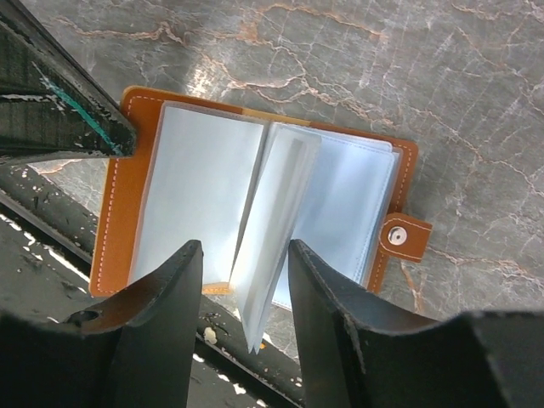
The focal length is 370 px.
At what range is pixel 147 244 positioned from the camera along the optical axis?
0.563 ft

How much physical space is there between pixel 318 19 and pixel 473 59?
81mm

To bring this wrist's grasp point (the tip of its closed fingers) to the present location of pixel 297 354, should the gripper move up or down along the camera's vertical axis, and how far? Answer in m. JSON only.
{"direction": "down", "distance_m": 0.072}

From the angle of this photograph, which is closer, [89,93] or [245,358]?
[89,93]

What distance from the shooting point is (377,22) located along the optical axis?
7.46 inches

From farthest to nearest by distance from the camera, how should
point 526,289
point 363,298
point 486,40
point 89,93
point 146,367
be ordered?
point 526,289 > point 486,40 > point 89,93 > point 363,298 > point 146,367

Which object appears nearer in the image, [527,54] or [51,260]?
[527,54]

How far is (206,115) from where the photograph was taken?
0.164 meters

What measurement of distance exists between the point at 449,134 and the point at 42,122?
189mm

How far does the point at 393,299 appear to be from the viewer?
21.5cm

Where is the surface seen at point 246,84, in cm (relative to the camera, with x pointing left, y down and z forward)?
(1.4, -6.4, 19.6)

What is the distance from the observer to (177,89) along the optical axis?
19.8 centimetres

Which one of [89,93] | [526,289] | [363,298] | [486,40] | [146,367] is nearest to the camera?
[146,367]

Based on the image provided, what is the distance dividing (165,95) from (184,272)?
0.084m

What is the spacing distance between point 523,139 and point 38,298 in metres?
0.293

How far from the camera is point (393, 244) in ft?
0.615

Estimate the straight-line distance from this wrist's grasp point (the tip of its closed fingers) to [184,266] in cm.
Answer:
4.3

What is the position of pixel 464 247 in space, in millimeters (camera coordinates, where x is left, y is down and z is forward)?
(-106, 24, 209)

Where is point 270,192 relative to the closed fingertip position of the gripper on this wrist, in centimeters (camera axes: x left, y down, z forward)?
(-1.0, -2.3, 2.5)

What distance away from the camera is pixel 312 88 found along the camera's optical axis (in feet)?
0.643

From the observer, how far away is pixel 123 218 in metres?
0.160

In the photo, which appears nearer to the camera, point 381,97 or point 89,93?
point 89,93

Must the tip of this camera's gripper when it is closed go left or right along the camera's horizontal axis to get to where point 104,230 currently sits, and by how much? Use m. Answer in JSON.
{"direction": "left", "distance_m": 0.065}

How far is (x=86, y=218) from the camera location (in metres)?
0.214

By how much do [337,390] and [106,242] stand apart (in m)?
0.130

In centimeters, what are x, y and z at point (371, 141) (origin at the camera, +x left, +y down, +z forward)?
(-4.9, -3.1, 18.6)

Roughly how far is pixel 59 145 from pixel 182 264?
68mm
